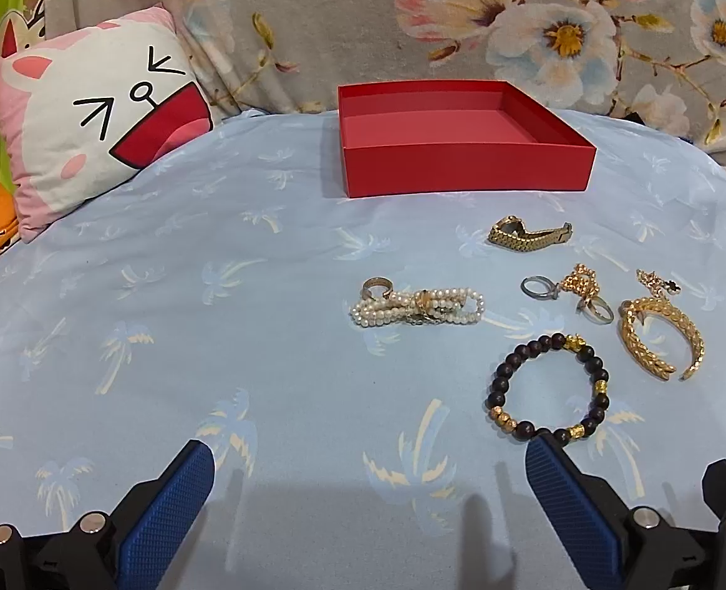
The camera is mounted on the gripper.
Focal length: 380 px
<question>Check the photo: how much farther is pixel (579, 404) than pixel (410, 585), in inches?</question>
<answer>1.9 inches</answer>
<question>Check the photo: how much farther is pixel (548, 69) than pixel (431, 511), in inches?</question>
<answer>14.5 inches</answer>
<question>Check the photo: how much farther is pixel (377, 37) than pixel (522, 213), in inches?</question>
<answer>8.3 inches</answer>
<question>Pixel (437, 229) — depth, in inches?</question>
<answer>10.9 inches</answer>
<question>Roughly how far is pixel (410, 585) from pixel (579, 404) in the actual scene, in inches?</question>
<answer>4.3 inches</answer>
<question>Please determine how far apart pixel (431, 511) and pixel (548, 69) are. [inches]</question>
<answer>25.2 inches</answer>
